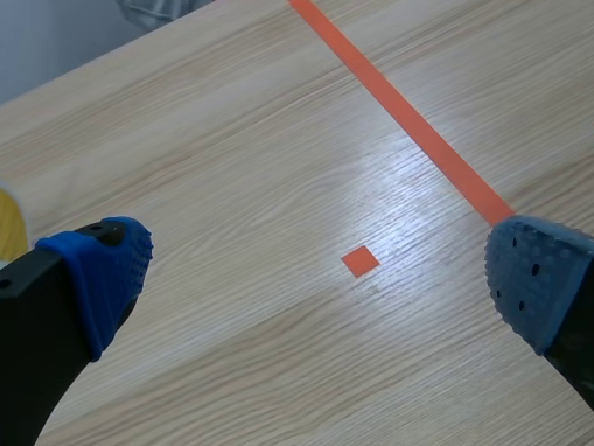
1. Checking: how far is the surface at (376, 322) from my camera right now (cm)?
Close to 31 centimetres.
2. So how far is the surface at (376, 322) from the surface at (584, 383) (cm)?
About 22 centimetres.
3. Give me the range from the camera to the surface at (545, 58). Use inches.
The camera is 16 inches from the surface at (545, 58).
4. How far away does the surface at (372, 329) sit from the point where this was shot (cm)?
It's roughly 30 centimetres from the lens.
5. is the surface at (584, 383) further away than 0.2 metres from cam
nope
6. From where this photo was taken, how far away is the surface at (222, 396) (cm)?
Looks like 30 centimetres.
